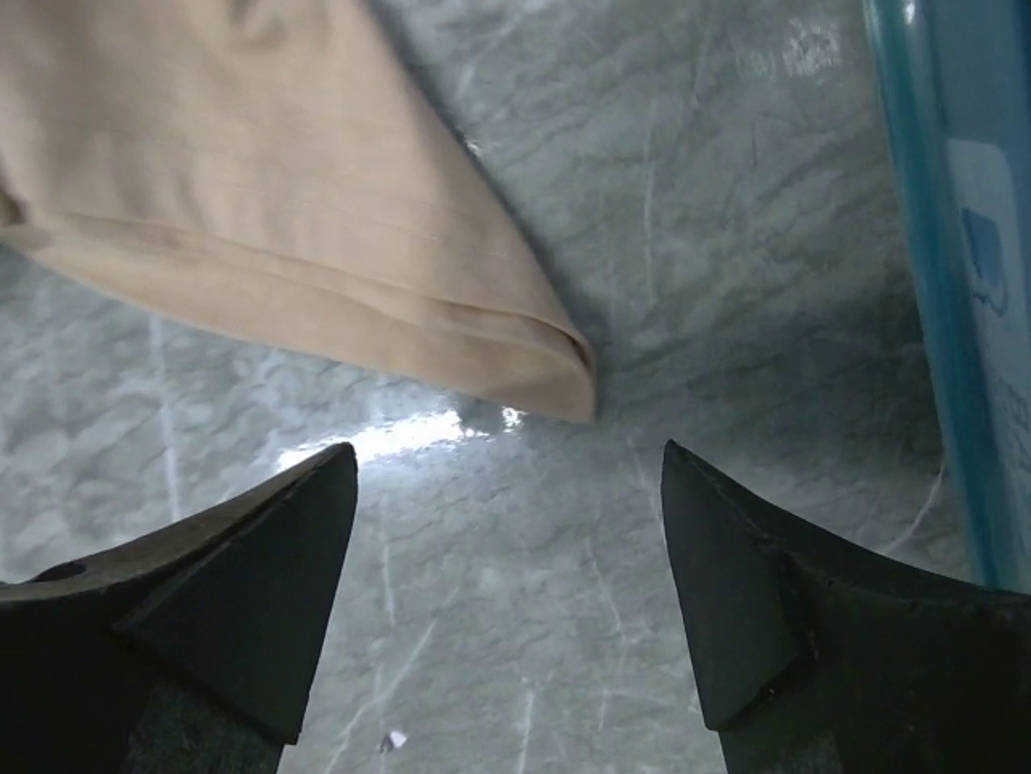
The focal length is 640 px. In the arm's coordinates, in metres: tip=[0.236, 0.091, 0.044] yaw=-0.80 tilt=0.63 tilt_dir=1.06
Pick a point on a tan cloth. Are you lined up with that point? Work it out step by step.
Tan cloth: at (234, 165)
Where the gripper would land, going straight down: (535, 417)
Offset right in the image ≈ -0.085 m
Offset up in the image ≈ 0.069 m
Image right, in the arm's axes = (cos(yaw), sin(yaw)) = (cos(-0.80), sin(-0.80)) = (0.697, -0.717)
Image up, in the arm's axes = (-sin(yaw), cos(yaw)) = (0.717, 0.697)
Move = offset right × image right + offset up × image up = -0.085 × (0.697, -0.717) + 0.069 × (0.717, 0.697) = (-0.010, 0.109) m
Goal = tip + move = (0.236, 0.091) + (-0.010, 0.109) = (0.226, 0.200) m
Distance to move = √((-0.010)² + 0.109²) = 0.109 m
Lined up (within 0.02 m)? 0.109 ≥ 0.02, so no
